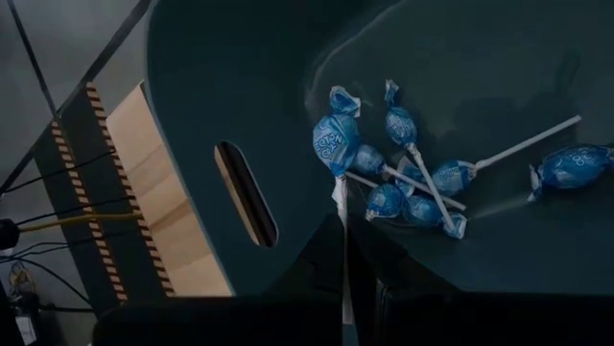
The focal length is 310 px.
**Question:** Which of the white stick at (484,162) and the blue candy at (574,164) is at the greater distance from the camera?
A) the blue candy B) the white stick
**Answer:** B

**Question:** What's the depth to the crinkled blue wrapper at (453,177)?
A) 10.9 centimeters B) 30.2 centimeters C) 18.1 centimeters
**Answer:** C

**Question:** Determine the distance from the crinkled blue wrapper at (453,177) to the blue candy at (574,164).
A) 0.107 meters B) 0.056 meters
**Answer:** B

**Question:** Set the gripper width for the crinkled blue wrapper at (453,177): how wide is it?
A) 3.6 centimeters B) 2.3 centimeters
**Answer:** B

